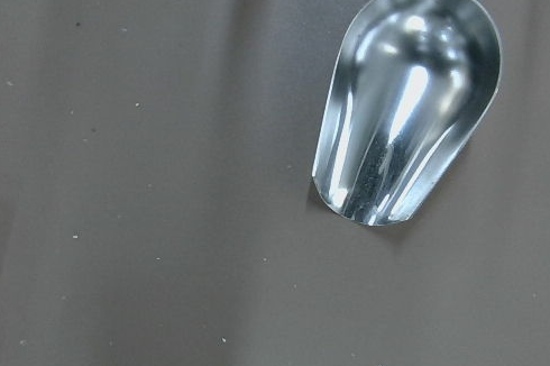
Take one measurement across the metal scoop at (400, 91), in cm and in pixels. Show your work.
Physical span: about 9.5 cm
Edge pixels: (334, 76), (484, 111)
Span in pixels = sqrt((484 - 334)^2 + (111 - 76)^2) = 154 px
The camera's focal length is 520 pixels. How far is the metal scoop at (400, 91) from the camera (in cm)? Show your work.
Distance from the camera = focal length * physical span / span in pixels = 520 * 9.5 / 154 = 32.1 cm
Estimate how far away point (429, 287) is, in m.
0.340
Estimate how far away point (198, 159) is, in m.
0.343
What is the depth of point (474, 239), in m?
0.344
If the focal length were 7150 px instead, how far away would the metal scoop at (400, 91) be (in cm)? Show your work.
Distance from the camera = focal length * physical span / span in pixels = 7150 * 9.5 / 154 = 441.1 cm
